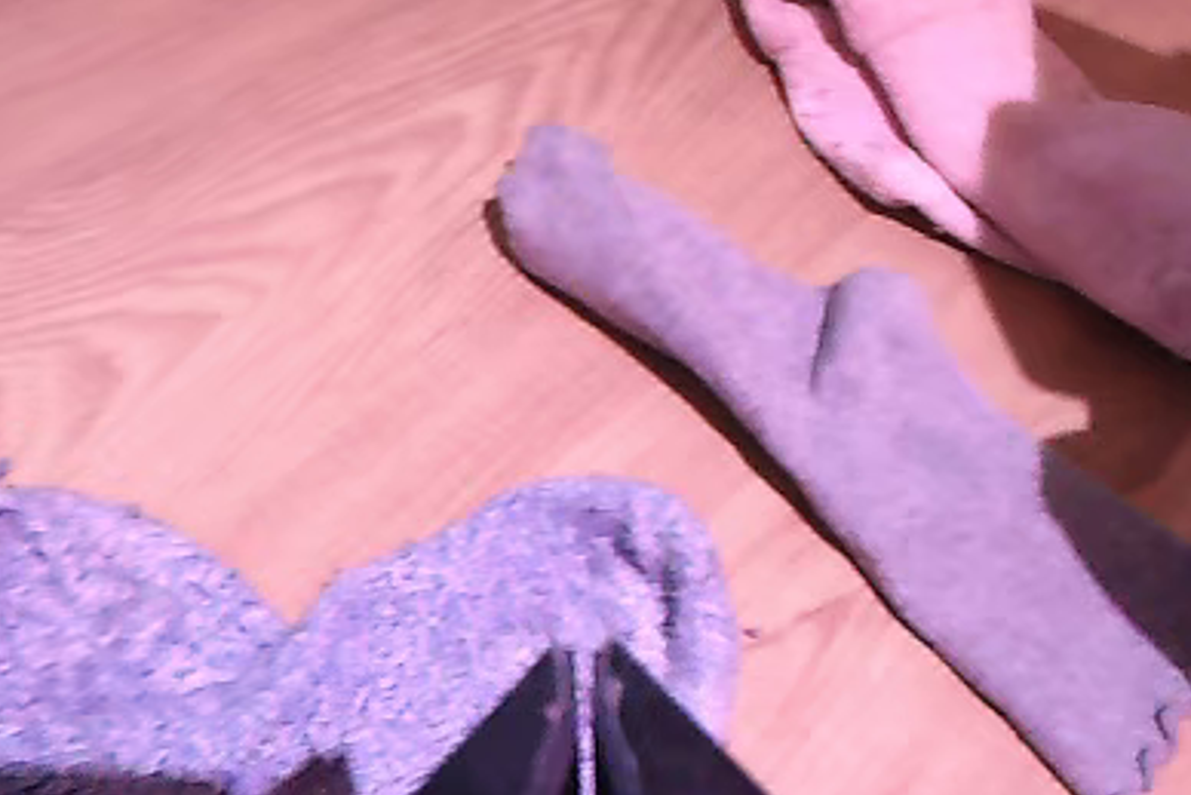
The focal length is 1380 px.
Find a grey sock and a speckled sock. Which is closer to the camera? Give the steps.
Grey sock: pixel (1063, 603), depth ≈ 36.5 cm
Speckled sock: pixel (56, 676), depth ≈ 30.6 cm
Comparison: 30.6 < 36.5
Closer: speckled sock
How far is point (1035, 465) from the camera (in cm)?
38.5
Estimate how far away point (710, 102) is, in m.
0.463
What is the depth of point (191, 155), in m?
0.412
